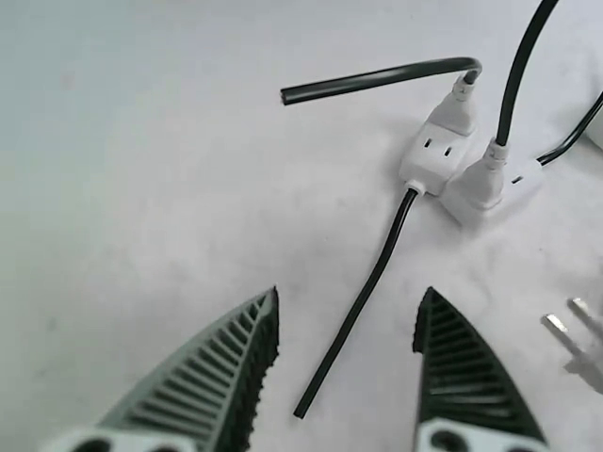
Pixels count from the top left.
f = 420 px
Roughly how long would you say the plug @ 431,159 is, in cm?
5.7cm
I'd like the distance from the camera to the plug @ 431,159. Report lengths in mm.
245mm
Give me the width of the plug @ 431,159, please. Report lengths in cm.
3.0cm
